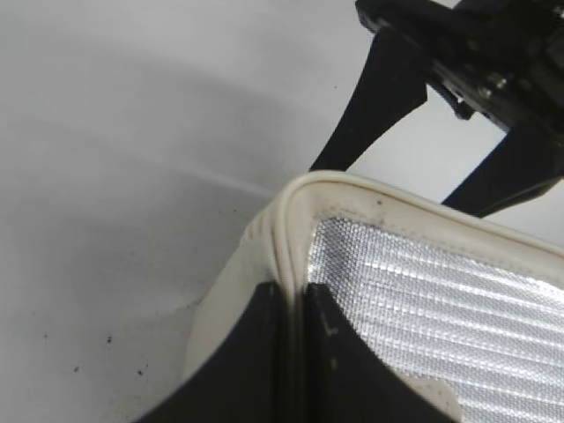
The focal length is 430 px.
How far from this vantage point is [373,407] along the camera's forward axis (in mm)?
66

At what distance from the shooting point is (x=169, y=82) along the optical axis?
0.28m

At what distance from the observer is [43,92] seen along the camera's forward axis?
0.26m

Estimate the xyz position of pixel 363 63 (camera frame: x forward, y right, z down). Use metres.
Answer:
(0.326, 0.061, -0.100)

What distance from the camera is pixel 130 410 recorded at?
0.21 metres

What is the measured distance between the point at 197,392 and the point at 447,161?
281mm

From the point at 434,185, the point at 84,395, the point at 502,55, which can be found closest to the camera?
the point at 502,55

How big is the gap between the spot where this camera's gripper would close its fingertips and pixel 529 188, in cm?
11.0

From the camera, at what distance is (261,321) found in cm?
9.5

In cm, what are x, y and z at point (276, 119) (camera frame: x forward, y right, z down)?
(29.0, -0.4, -5.2)

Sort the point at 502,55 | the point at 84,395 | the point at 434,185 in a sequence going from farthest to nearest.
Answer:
the point at 434,185
the point at 84,395
the point at 502,55

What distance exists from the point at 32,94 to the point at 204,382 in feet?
0.81

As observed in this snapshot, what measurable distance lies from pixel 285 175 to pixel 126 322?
0.409ft

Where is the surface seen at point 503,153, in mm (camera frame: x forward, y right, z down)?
(172, 87, -17)

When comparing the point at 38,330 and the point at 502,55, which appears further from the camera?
the point at 38,330

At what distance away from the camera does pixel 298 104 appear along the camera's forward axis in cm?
29.9

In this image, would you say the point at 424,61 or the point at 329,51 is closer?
the point at 424,61

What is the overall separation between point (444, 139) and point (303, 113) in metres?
0.11

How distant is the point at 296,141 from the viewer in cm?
28.8

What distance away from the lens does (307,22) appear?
0.33 meters

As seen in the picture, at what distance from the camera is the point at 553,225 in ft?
1.04

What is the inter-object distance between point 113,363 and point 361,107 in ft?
0.57

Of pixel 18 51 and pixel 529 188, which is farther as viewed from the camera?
pixel 18 51

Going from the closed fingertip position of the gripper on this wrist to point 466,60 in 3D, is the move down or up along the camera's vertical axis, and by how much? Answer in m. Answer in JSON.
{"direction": "up", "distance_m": 0.085}

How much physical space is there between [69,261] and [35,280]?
0.058ft

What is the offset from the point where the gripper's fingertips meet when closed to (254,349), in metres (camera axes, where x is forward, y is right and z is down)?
(-0.036, -0.008, -0.002)

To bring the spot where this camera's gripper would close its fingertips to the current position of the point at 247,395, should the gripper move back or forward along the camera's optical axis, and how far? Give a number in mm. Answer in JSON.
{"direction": "back", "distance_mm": 51}
